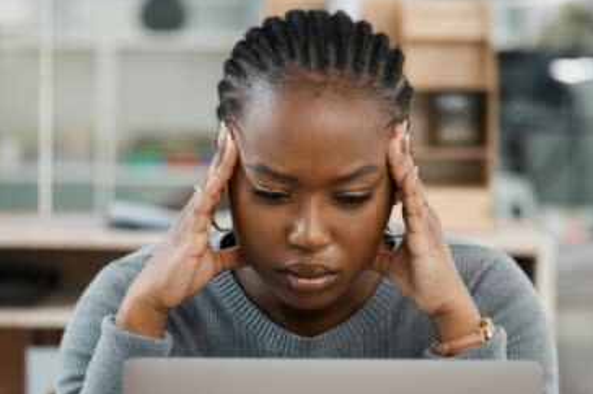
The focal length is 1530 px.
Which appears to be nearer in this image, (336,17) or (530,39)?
(336,17)

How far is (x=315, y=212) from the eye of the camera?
148 cm

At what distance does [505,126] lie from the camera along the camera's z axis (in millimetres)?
4009

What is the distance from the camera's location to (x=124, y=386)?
47.1 inches

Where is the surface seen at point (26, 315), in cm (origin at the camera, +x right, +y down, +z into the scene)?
(-58, 25, 329)

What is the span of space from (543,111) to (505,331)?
2.45m

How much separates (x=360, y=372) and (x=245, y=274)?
0.55m

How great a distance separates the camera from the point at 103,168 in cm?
419

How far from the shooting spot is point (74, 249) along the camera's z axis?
3685 mm

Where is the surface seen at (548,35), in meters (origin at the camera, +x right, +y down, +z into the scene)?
(0.66, -0.42, 4.02)

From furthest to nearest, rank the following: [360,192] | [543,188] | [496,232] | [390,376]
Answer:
[543,188], [496,232], [360,192], [390,376]

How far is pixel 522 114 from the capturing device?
13.1 feet

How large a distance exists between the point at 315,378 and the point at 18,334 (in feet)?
8.34

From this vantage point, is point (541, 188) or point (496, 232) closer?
point (496, 232)

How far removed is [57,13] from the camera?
13.8ft

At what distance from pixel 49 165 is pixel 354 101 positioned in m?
2.77

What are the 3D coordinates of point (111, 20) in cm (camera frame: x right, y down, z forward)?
(-50, -48, 418)

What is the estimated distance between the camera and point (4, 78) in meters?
4.20

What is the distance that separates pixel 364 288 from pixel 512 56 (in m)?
2.38

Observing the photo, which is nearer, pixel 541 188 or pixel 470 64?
pixel 470 64

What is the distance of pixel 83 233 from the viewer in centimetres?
333

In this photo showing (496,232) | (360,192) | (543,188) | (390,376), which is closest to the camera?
(390,376)

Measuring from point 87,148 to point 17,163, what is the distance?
196 mm
